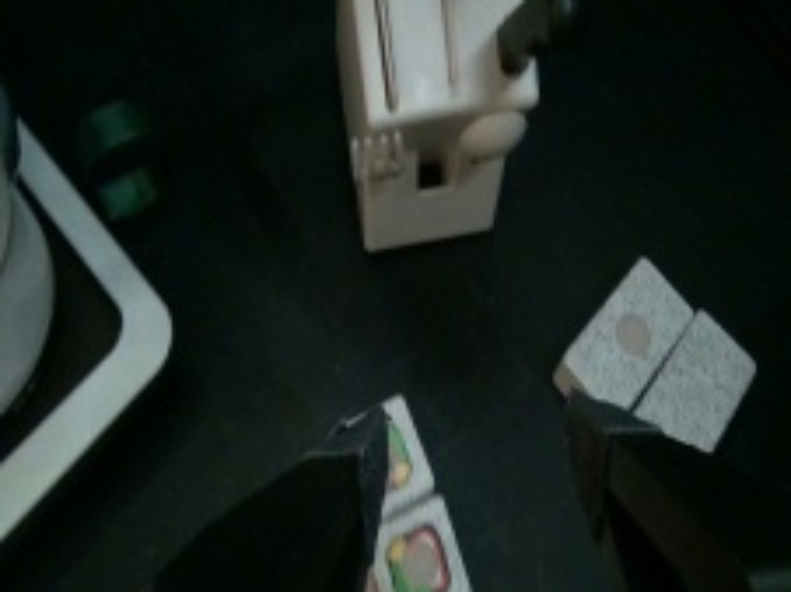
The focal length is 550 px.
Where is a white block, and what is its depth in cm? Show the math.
Location: (418, 569)
Edges: (380, 581), (460, 556)
Apparent span = sqrt((460 - 380)**2 + (581 - 556)**2) = 84 px
Real span ~ 3.6 cm
Depth = focal length * real span / apparent span = 550 * 3.6 / 84 = 23.6 cm
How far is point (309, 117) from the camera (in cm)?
33.8
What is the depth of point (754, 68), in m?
0.38
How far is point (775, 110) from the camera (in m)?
0.37
